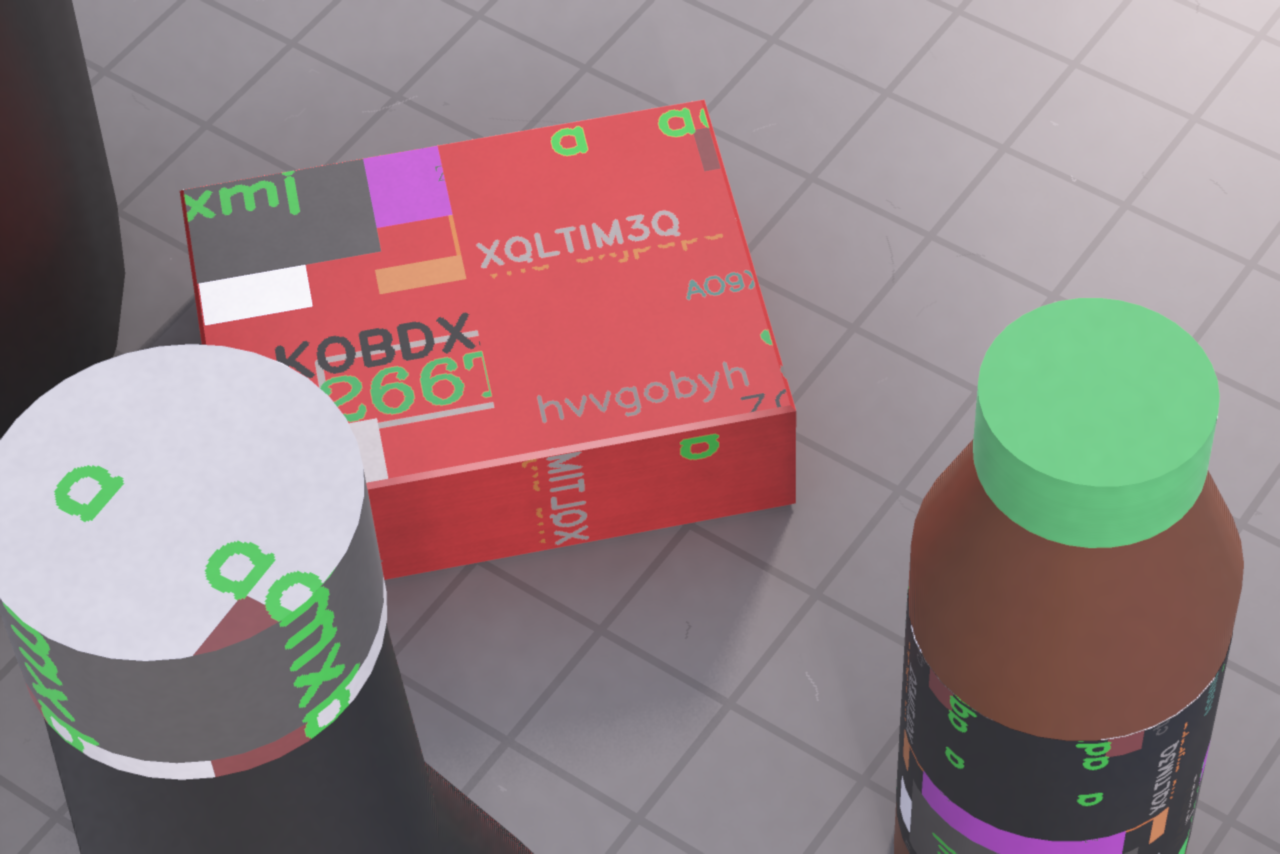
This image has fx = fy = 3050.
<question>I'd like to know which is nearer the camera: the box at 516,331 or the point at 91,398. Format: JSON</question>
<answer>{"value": "point at 91,398"}</answer>
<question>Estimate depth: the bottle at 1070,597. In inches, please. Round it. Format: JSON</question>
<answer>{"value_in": 15}</answer>
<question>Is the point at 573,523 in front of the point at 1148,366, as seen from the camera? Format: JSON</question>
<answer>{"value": false}</answer>
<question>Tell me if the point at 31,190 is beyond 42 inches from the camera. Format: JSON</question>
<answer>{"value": false}</answer>
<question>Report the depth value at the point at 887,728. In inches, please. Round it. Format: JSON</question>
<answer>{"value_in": 19}</answer>
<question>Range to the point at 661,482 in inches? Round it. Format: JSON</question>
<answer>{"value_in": 20}</answer>
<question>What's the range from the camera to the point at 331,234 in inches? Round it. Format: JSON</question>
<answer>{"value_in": 20}</answer>
